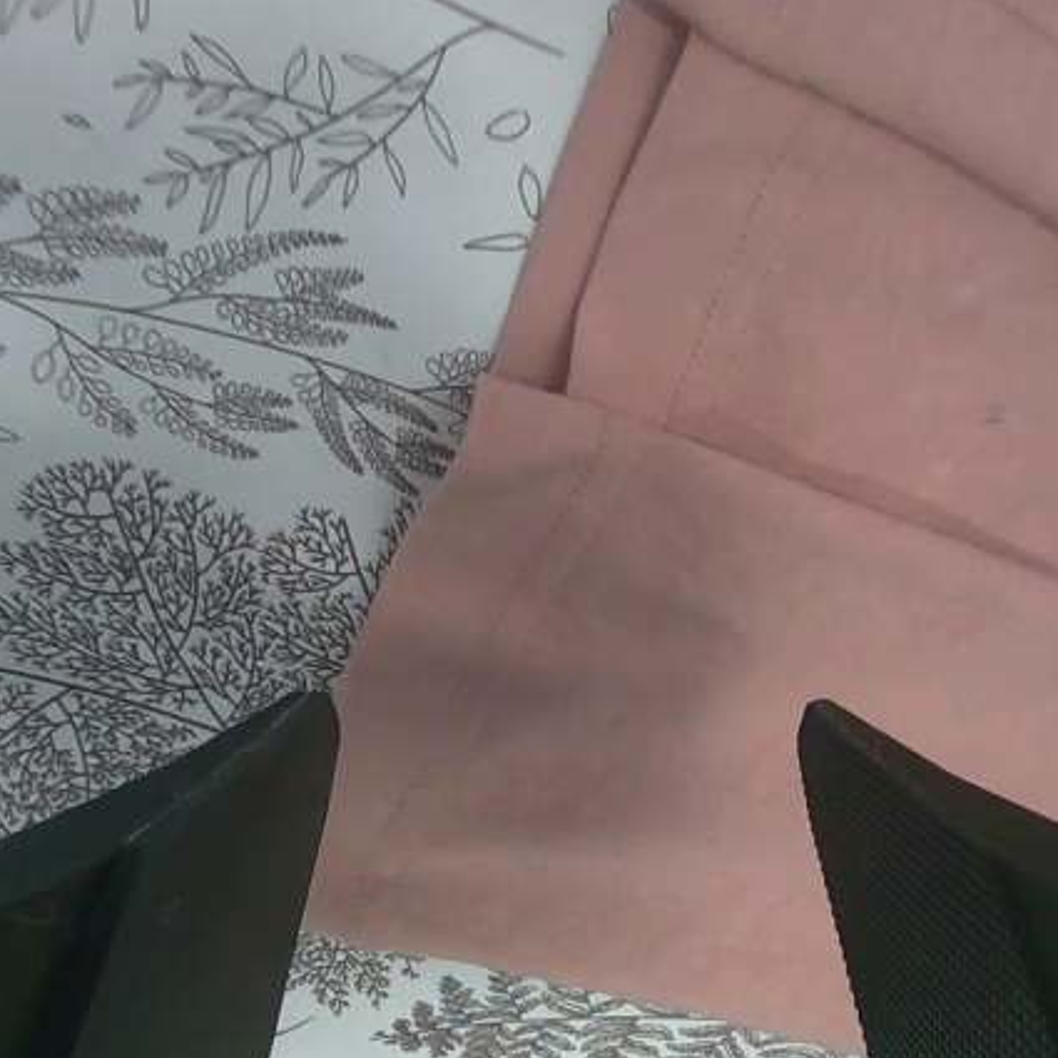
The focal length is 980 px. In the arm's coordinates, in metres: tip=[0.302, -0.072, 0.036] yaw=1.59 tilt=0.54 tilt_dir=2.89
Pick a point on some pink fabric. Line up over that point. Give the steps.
Pink fabric: pixel (967, 429)
Spot straight below the gripper: (541, 665)
Error right in the image ≈ 0.073 m
Error up in the image ≈ 0.040 m
Image right, in the arm's axes = (cos(yaw), sin(yaw)) = (cos(1.59), sin(1.59)) = (-0.019, 1.000)
Image up, in the arm's axes = (-sin(yaw), cos(yaw)) = (-1.000, -0.019)
Move = error right * image right + error up * image up = 0.073 * (-0.019, 1.000) + 0.040 * (-1.000, -0.019) = (-0.041, 0.072) m
New position = tip + move = (0.302, -0.072) + (-0.041, 0.072) = (0.261, 0.000) m
Length of the move = sqrt((-0.041)^2 + 0.072^2) = 0.083 m
Lined up to begin with (within 0.02 m)? 0.083 >= 0.02, so no
